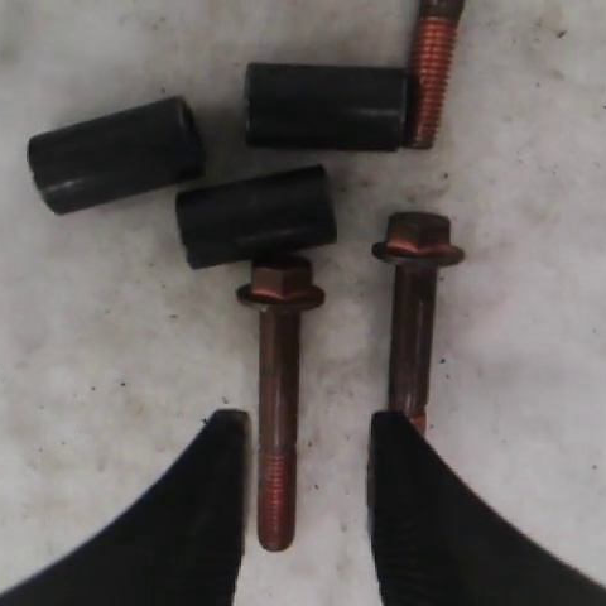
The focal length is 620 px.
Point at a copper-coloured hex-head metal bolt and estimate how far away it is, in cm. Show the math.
Location: (418, 249)
Edge pixels: (389, 384), (427, 213)
Size in the image = sqrt((427 - 389)^2 + (384 - 213)^2) = 175 px
Real size ≈ 4.2 cm
Depth = focal length * real size / size in the image = 620 * 4.2 / 175 = 14.9 cm
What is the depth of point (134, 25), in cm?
14.1
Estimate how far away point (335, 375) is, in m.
0.156
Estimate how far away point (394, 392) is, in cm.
14.9
